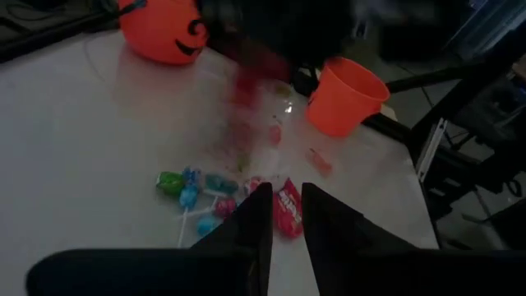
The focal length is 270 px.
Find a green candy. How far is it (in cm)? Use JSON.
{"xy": [170, 180], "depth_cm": 31.5}
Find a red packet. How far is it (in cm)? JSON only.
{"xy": [288, 213], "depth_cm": 35.9}
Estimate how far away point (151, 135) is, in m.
0.38
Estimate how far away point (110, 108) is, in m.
0.38
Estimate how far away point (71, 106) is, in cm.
35.6
